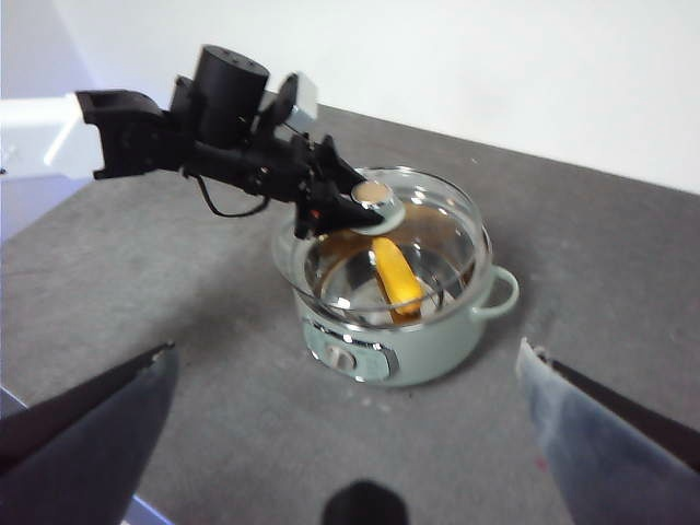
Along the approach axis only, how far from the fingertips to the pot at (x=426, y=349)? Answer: Close to 13.5 inches.
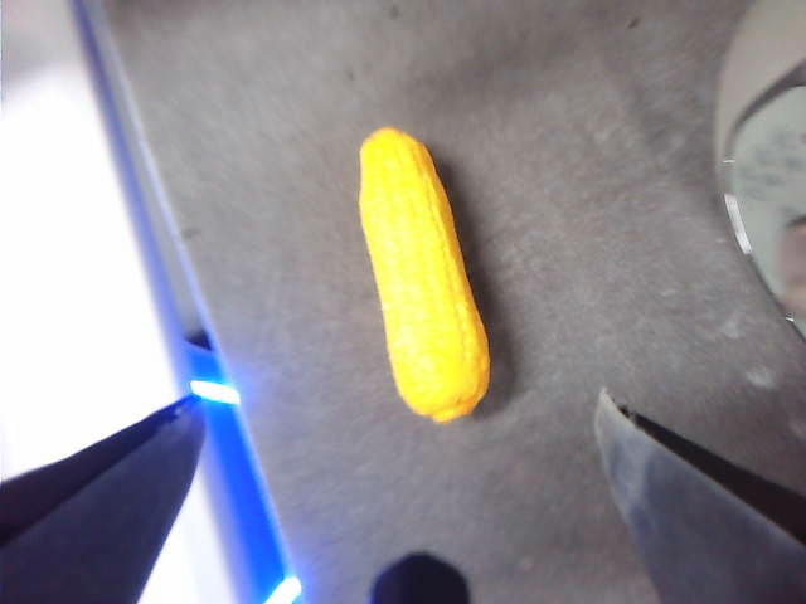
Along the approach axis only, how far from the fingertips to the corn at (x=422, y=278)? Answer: Close to 4.0 inches.
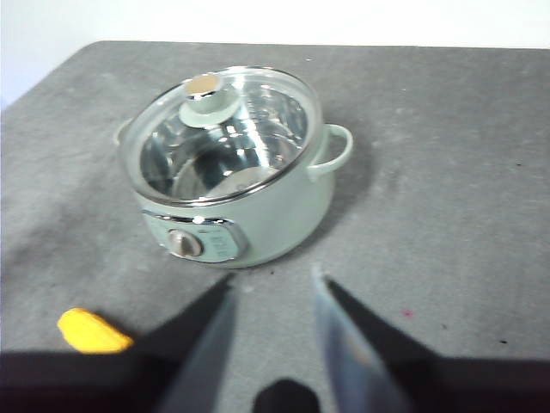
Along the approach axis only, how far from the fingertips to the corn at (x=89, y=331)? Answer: Close to 9.3 inches.
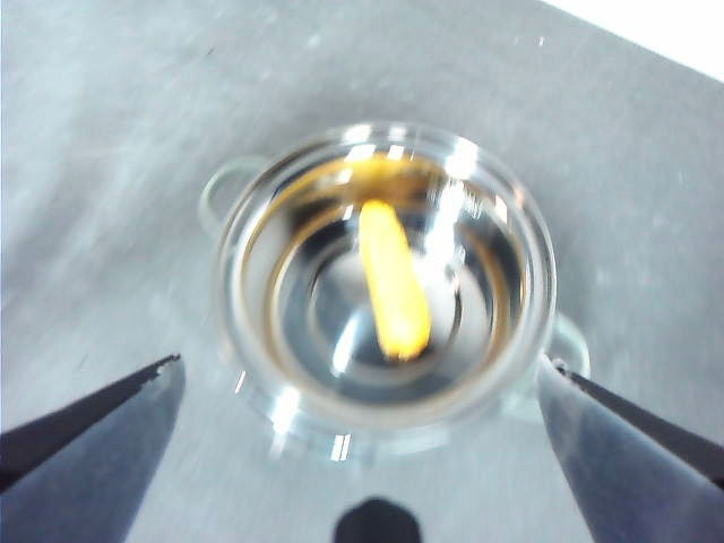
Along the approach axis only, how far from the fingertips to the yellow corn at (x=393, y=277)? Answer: Close to 9.6 inches.
